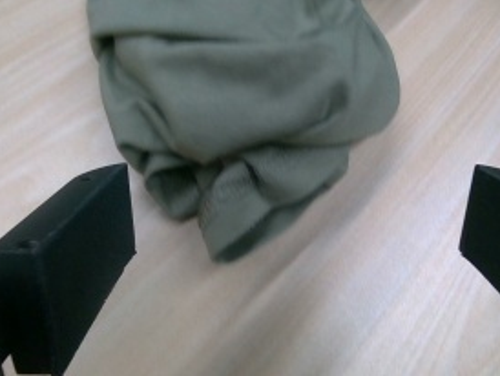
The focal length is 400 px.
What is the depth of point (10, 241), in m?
0.062
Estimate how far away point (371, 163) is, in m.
0.194
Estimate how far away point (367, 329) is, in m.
0.162
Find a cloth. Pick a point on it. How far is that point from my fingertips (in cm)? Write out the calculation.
Where the fingertips would meet: pixel (296, 183), depth ≈ 11.4 cm
Cloth: pixel (247, 72), depth ≈ 14.4 cm
Ahead = object depth - fingertip depth = 14.4 - 11.4 = 3.0 cm
Right of the fingertips ≈ -1.5 cm
Down from the fingertips ≈ -3.8 cm
Distance = √(ahead² + right² + down²) = √(3.0² + (-1.5)² + (-3.8)²) = 5.1 cm
